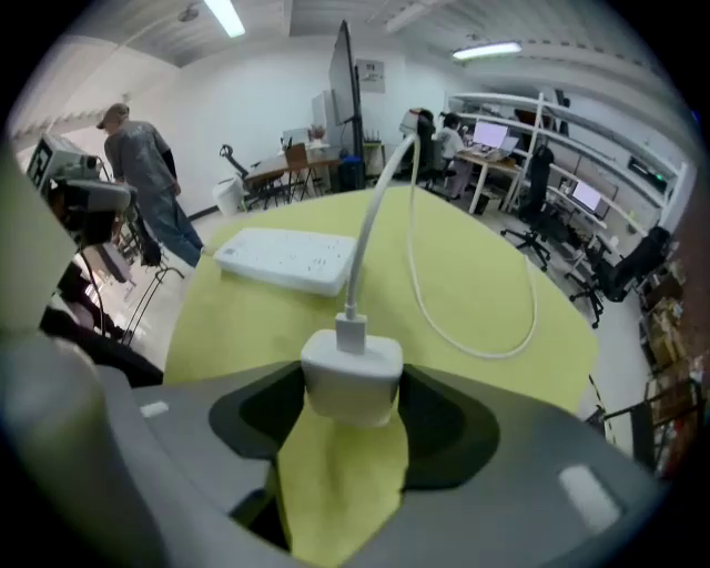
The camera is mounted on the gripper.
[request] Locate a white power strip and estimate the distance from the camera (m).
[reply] column 286, row 259, 0.196 m
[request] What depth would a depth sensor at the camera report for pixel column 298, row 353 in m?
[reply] 0.150
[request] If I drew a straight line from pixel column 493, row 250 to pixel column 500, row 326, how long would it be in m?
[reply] 0.167
